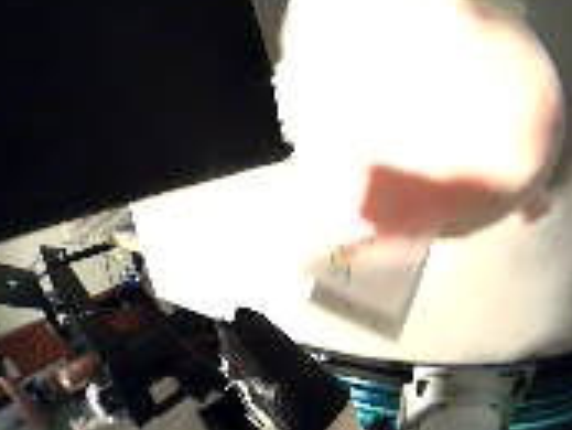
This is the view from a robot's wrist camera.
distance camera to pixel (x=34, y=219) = 5.3 cm.
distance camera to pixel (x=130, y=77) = 8.0 cm.
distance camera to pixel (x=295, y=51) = 8.7 cm.
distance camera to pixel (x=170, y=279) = 33.8 cm.
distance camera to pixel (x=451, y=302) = 15.8 cm.
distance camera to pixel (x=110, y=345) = 59.8 cm.
